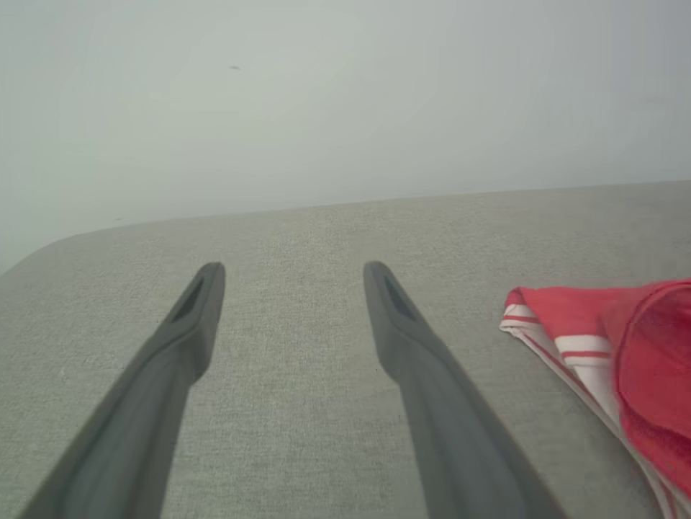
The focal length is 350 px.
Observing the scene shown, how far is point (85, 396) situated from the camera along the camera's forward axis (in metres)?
0.21

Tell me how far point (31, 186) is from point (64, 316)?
47.0 cm

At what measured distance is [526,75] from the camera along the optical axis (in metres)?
0.54

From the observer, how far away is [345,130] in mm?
561

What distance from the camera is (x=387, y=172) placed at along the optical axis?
1.997 ft

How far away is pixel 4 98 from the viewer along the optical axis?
0.48 m

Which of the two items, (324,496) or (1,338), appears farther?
(1,338)

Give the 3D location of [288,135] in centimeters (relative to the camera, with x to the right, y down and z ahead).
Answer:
(-9.1, -20.3, 55.8)

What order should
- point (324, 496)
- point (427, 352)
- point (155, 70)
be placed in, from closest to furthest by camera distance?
point (427, 352) < point (324, 496) < point (155, 70)

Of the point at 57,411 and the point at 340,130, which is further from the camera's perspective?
the point at 340,130

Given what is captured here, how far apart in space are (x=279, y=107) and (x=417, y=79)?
0.21m

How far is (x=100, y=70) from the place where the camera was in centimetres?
47.6

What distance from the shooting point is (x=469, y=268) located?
31.1cm

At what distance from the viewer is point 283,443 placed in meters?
0.19

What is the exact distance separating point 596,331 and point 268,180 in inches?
19.96

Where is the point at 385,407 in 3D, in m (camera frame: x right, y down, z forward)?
(0.023, 0.085, 0.208)

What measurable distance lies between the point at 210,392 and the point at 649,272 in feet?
1.13

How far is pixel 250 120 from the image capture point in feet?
1.76

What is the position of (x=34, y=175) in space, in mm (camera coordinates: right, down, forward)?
(-556, -150, 554)

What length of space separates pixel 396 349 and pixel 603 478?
17.1 centimetres

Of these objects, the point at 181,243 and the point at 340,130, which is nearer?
the point at 181,243

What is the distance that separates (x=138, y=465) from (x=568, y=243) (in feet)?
1.23

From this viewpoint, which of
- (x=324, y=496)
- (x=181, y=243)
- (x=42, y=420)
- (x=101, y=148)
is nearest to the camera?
(x=324, y=496)
